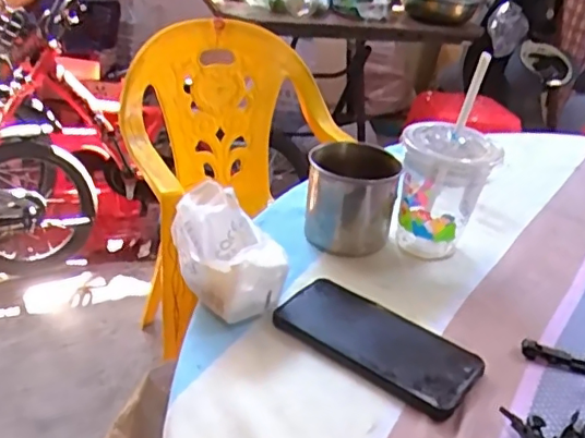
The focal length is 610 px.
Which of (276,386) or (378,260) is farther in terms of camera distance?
(378,260)

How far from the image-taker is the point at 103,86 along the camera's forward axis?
81.80 inches

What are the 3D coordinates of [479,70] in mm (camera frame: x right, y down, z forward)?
(733, -583, 2390)

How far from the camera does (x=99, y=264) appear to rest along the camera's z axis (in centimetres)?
185.0

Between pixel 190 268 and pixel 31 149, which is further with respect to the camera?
pixel 31 149

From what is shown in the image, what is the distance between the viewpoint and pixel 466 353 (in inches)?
19.43

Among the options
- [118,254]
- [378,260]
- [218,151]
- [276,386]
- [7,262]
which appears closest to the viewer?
[276,386]

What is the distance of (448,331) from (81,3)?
162.3cm

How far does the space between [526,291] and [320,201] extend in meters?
0.219

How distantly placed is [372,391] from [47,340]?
51.17 inches

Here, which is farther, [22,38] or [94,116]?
[94,116]

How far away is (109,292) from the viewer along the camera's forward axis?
1.722 m

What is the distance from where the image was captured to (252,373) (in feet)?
1.551

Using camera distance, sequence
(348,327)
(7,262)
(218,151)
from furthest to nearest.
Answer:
1. (7,262)
2. (218,151)
3. (348,327)

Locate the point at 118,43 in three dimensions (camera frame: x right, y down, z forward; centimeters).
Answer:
(-62.3, -63.0, 218.6)

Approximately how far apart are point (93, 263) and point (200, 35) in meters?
0.819

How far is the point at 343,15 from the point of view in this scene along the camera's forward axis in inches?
74.95

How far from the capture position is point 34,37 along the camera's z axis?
64.32 inches

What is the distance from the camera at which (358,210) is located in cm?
60.9

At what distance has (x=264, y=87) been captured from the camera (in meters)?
1.551

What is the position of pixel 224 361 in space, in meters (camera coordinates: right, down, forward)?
(-0.053, 0.111, 0.477)

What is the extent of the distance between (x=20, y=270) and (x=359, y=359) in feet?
4.816

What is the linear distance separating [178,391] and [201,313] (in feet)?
0.286
